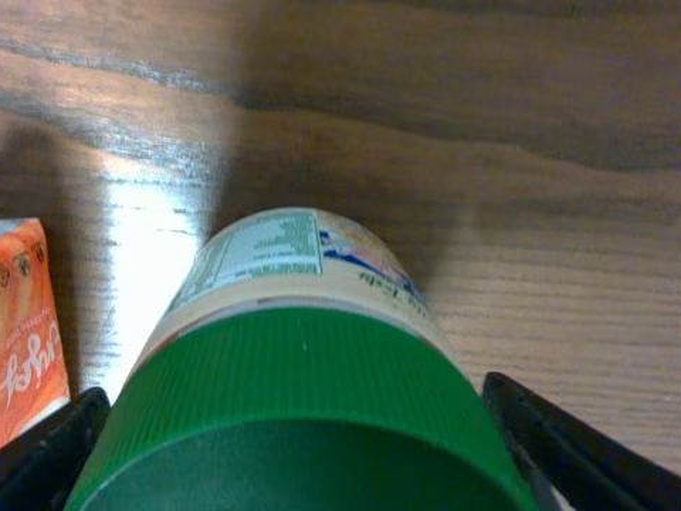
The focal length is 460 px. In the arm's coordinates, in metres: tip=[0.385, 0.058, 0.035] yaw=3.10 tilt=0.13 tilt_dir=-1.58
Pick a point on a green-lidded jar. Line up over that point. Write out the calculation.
Green-lidded jar: pixel (300, 403)
Spot straight below the gripper: (286, 324)
Offset right in the picture ≈ 0.002 m
Offset up in the picture ≈ 0.029 m, ignoring height (the point only appears below the landing spot because of the viewpoint)
Picture right, in the arm's axes = (cos(yaw), sin(yaw)) = (cos(3.10), sin(3.10)) = (-0.999, 0.042)
Picture up, in the arm's axes = (-sin(yaw), cos(yaw)) = (-0.042, -0.999)
Move = offset right * picture right + offset up * picture up = 0.002 * (-0.999, 0.042) + 0.029 * (-0.042, -0.999) = (-0.003, -0.029) m
Goal = tip + move = (0.385, 0.058) + (-0.003, -0.029) = (0.382, 0.029) m
Distance to move = sqrt((-0.003)^2 + (-0.029)^2) = 0.029 m
Lined up already (within 0.02 m)? 0.029 >= 0.02, so no
